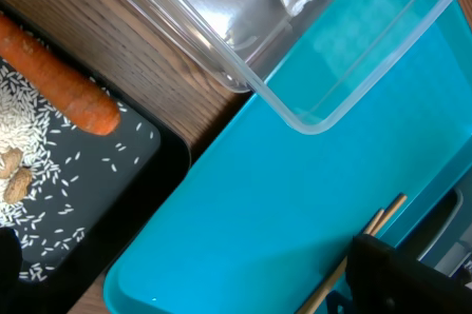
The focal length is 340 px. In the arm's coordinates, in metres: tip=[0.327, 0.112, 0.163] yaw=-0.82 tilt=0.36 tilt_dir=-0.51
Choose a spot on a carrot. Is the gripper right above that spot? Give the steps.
Carrot: pixel (72, 93)
Spot straight below the gripper: (108, 106)
Error right in the picture ≈ -0.021 m
Error up in the picture ≈ 0.010 m
Picture right, in the arm's axes = (cos(yaw), sin(yaw)) = (cos(-0.82), sin(-0.82)) = (0.682, -0.731)
Picture up, in the arm's axes = (-sin(yaw), cos(yaw)) = (0.731, 0.682)
Move = error right * picture right + error up * picture up = -0.021 * (0.682, -0.731) + 0.010 * (0.731, 0.682) = (-0.007, 0.022) m
New position = tip + move = (0.327, 0.112) + (-0.007, 0.022) = (0.320, 0.134) m
Length of the move = sqrt((-0.007)^2 + 0.022^2) = 0.023 m
Lined up (within 0.02 m)? 0.023 >= 0.02, so no
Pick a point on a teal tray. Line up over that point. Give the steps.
Teal tray: pixel (233, 252)
Spot straight below the gripper: (108, 106)
Error right in the picture ≈ 0.116 m
Error up in the picture ≈ -0.170 m
Picture right, in the arm's axes = (cos(yaw), sin(yaw)) = (cos(-0.82), sin(-0.82)) = (0.682, -0.731)
Picture up, in the arm's axes = (-sin(yaw), cos(yaw)) = (0.731, 0.682)
Move = error right * picture right + error up * picture up = 0.116 * (0.682, -0.731) + (-0.170) * (0.731, 0.682) = (-0.045, -0.201) m
New position = tip + move = (0.327, 0.112) + (-0.045, -0.201) = (0.282, -0.089) m
Length of the move = sqrt((-0.045)^2 + (-0.201)^2) = 0.206 m
Lined up before moving (within 0.02 m)? 0.206 >= 0.02, so no
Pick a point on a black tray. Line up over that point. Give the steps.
Black tray: pixel (53, 294)
Spot straight below the gripper: (108, 106)
Error right in the picture ≈ -0.051 m
Error up in the picture ≈ -0.156 m
Picture right, in the arm's axes = (cos(yaw), sin(yaw)) = (cos(-0.82), sin(-0.82)) = (0.682, -0.731)
Picture up, in the arm's axes = (-sin(yaw), cos(yaw)) = (0.731, 0.682)
Move = error right * picture right + error up * picture up = -0.051 * (0.682, -0.731) + (-0.156) * (0.731, 0.682) = (-0.149, -0.069) m
New position = tip + move = (0.327, 0.112) + (-0.149, -0.069) = (0.178, 0.043) m
Length of the move = sqrt((-0.149)^2 + (-0.069)^2) = 0.164 m
Lined up before moving (within 0.02 m)? 0.164 >= 0.02, so no
